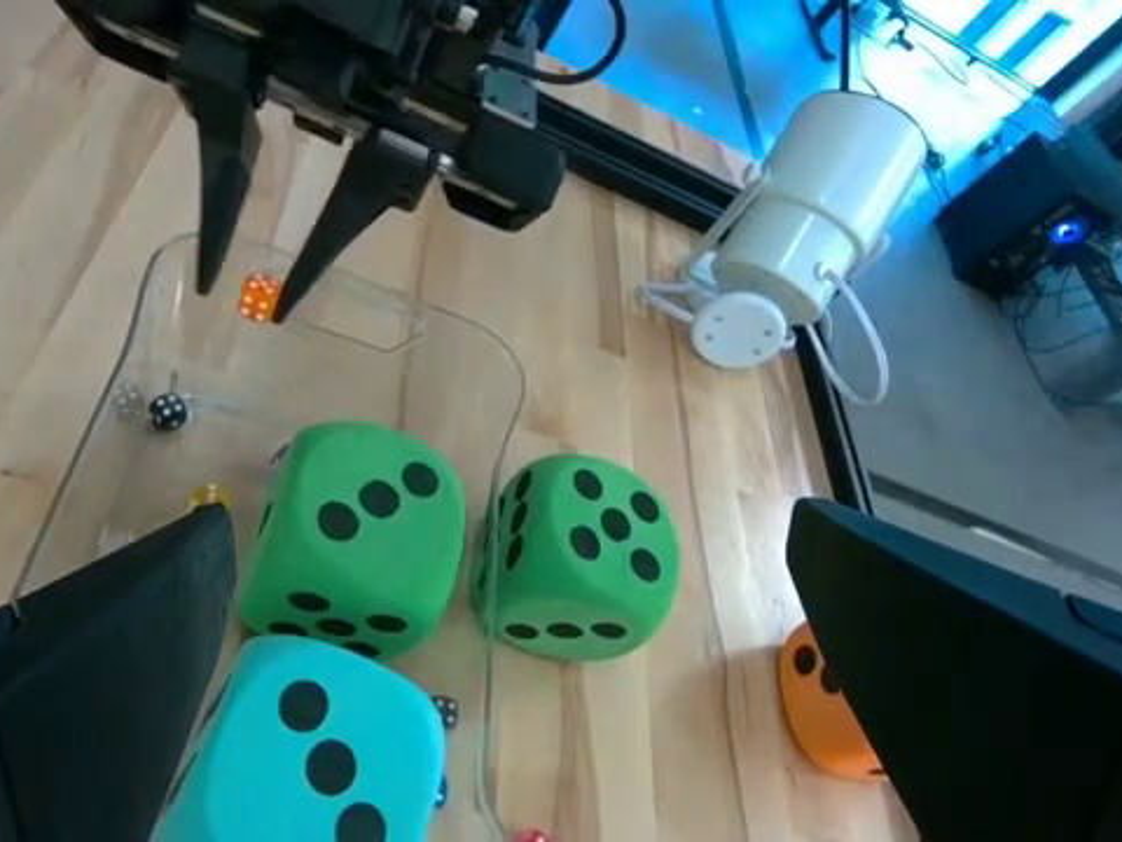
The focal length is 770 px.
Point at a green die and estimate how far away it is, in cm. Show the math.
Position in the image: (354, 571)
Edge pixels: (262, 513), (456, 567)
Size in the image = sqrt((456 - 262)^2 + (567 - 513)^2) = 201 px
True size: about 8.0 cm
Distance from the camera = focal length * true size / size in the image = 770 * 8.0 / 201 = 30.6 cm
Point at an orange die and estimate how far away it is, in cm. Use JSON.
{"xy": [821, 716], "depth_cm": 41.7}
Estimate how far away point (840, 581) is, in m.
0.096
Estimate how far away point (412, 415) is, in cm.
45.2
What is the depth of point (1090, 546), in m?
2.543
